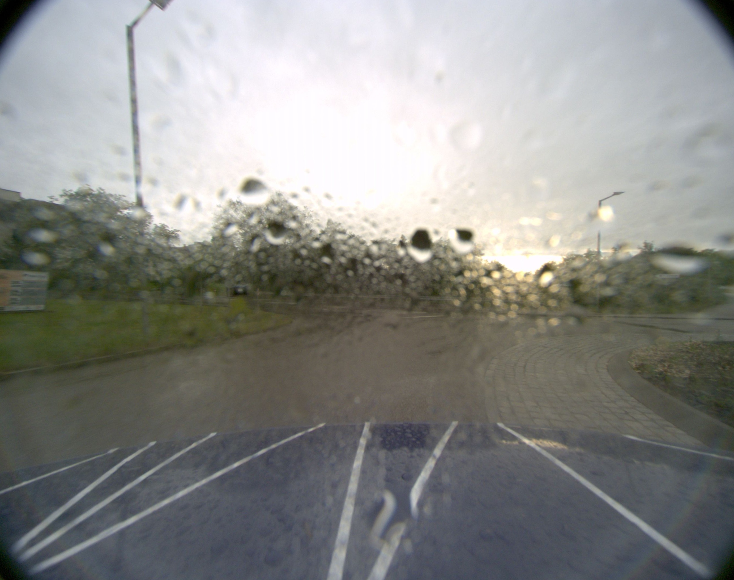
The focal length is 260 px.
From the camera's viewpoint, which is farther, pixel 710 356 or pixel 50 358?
pixel 710 356

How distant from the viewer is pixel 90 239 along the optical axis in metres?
36.4

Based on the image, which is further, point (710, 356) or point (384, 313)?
point (384, 313)

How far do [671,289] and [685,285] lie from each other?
23.2 ft

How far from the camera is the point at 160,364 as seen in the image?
592cm

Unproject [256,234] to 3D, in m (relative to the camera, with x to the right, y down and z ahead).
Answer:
(-15.26, -7.87, 35.04)

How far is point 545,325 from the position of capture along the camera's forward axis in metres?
13.0

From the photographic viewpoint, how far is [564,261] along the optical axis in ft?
98.9

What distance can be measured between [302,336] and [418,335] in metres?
4.38

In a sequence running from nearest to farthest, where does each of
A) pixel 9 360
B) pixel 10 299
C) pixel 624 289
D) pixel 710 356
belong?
pixel 9 360 → pixel 710 356 → pixel 10 299 → pixel 624 289

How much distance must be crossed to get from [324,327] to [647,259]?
4450 cm

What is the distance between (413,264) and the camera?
27.4m

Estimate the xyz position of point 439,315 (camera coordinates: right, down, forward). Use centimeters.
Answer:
(481, 151, 1750)

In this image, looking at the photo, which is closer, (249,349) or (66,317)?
(249,349)

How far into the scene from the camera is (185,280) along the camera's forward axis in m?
35.3

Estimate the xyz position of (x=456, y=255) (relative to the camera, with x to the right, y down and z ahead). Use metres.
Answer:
(9.21, -3.85, 26.93)

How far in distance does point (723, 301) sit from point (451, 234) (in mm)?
30028

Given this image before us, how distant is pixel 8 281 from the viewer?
10.9 meters

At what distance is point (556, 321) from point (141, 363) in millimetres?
18186

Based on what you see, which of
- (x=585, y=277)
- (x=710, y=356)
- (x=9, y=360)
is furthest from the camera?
(x=585, y=277)

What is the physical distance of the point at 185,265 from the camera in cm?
3732

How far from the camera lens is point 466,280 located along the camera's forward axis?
23943mm

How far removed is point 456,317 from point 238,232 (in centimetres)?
2895
